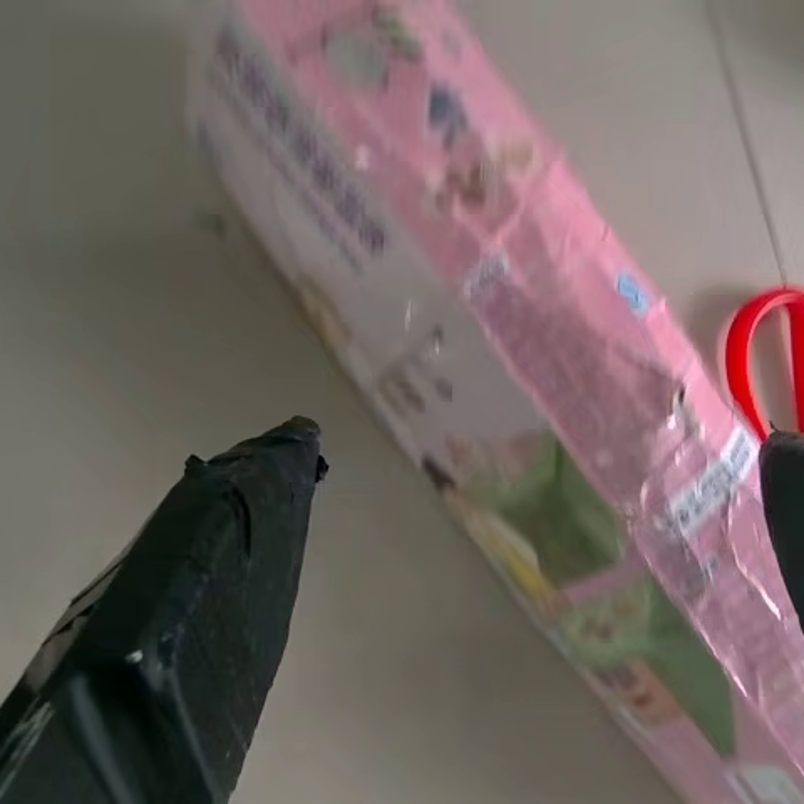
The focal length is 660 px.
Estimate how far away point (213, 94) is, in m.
0.13
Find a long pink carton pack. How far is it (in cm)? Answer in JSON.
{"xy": [439, 243], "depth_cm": 12.3}
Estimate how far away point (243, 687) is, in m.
0.07
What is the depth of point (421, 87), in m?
0.13
